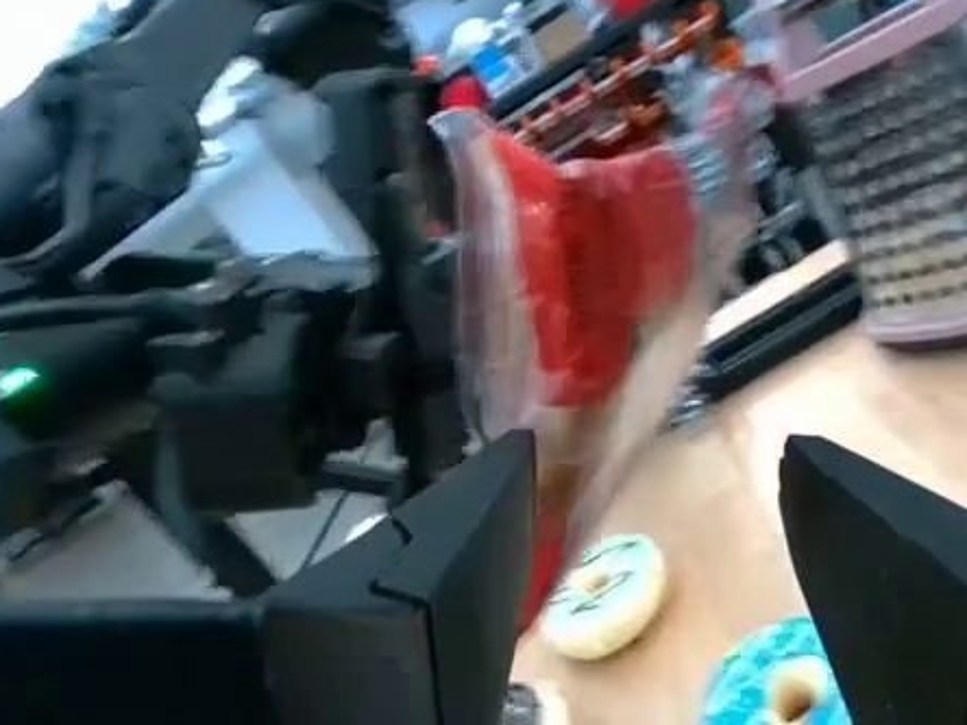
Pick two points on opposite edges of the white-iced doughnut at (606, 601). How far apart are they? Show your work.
True span ~ 8.0 cm
Edge pixels: (562, 655), (652, 545)
Apparent span = sqrt((652 - 562)**2 + (655 - 545)**2) = 142 px
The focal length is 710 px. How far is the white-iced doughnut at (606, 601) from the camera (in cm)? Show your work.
Depth = focal length * true span / apparent span = 710 * 8.0 / 142 = 40.0 cm
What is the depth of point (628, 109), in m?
2.08
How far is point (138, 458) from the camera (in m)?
0.56
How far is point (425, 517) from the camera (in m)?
0.07
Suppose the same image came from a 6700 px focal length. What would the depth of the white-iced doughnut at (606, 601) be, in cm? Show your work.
Depth = focal length * true span / apparent span = 6700 * 8.0 / 142 = 377.5 cm
